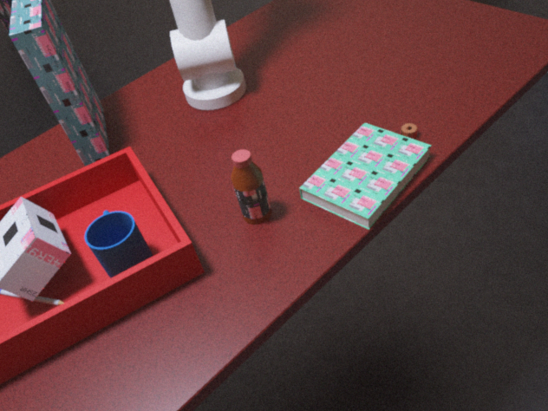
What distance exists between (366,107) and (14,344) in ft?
2.523

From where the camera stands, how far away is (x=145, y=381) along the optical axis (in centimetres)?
72.7

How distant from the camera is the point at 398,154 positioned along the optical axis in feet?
3.032

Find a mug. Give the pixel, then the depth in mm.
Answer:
(112, 234), 882 mm

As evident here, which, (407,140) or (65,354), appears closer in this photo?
(65,354)

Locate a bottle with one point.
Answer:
[250,188]

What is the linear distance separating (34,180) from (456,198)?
155.3 centimetres

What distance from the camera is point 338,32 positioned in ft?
4.332

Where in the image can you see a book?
(366, 174)

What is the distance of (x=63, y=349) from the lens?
0.788 m

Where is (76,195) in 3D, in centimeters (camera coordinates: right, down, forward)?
(-36.7, -1.8, 98.5)

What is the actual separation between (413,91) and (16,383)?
0.899m

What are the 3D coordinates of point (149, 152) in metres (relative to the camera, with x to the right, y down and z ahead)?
(-0.259, -0.111, 1.099)

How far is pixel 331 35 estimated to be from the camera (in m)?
1.317

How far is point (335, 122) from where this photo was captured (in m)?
1.064

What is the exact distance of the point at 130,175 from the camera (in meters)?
1.018

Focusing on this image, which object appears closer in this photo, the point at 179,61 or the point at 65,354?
the point at 65,354

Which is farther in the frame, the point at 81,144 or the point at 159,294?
the point at 81,144

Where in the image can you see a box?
(58, 72)

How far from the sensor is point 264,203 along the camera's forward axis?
87.5 centimetres

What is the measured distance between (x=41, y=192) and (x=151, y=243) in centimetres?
22.4
